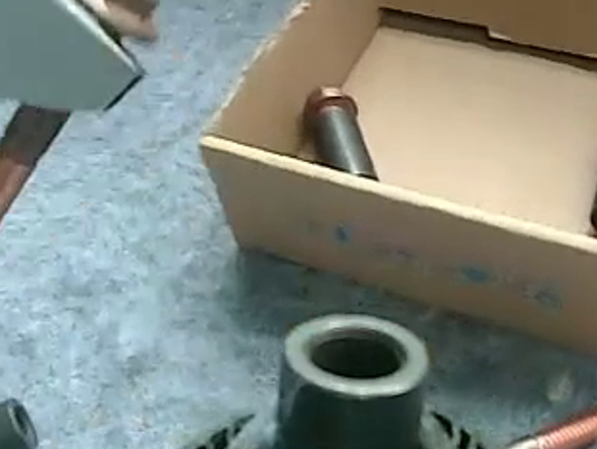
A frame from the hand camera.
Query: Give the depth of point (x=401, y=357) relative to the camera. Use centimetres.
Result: 10.8
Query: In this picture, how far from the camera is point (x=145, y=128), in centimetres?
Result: 35.9
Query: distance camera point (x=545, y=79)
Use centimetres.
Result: 33.5
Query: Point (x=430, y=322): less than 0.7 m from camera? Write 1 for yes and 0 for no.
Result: 1
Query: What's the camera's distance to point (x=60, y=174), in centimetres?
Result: 34.9
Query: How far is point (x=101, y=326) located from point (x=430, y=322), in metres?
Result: 0.110
